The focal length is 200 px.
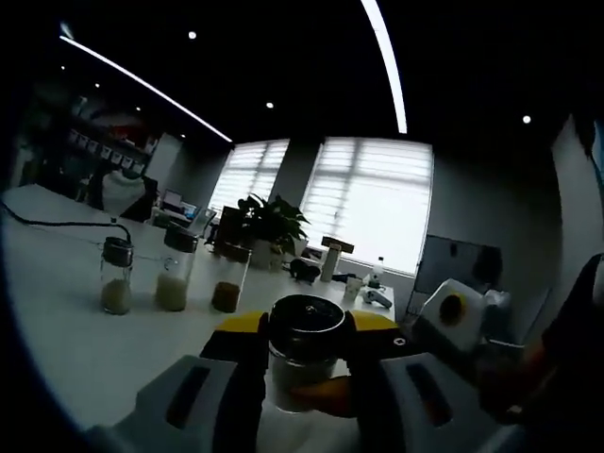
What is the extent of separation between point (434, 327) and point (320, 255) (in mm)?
1856

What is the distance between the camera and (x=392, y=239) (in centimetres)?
216.4

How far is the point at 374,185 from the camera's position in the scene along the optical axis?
2428mm

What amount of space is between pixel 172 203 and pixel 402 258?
131.65 inches

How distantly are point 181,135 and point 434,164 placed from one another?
538.6 cm

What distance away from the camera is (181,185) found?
4.327 metres

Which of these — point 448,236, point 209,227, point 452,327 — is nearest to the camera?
point 452,327

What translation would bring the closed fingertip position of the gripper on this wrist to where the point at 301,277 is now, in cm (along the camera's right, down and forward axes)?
(-2.9, 18.8, 76.1)

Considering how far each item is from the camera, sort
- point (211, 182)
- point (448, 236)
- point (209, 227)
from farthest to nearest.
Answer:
point (211, 182)
point (209, 227)
point (448, 236)

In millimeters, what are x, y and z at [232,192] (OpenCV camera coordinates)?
(-1485, -654, 3657)

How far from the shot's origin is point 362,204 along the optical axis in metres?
2.436

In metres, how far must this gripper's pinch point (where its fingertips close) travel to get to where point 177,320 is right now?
0.216

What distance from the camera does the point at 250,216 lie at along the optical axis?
1007 millimetres

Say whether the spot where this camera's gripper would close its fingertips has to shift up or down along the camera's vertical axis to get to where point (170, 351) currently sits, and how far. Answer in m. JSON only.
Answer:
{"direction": "down", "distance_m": 0.085}

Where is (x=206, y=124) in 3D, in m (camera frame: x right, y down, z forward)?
(-1.925, -1.906, 3.027)

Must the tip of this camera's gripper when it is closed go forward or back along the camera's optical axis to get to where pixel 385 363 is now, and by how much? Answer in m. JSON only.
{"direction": "back", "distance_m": 0.073}

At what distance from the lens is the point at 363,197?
2453 mm

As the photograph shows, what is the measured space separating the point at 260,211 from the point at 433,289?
1725 millimetres

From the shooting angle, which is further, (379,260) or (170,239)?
(379,260)

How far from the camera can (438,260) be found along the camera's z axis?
5.379 ft

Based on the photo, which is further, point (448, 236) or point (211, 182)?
point (211, 182)

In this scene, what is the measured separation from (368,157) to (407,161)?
549mm

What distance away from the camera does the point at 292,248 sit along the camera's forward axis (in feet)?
3.526

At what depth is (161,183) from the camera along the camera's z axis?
3744 mm

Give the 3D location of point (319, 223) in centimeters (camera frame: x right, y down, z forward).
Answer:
(14.5, -3.1, 265.1)

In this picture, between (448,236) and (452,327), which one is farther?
(448,236)

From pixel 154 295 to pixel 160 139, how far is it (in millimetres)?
5142
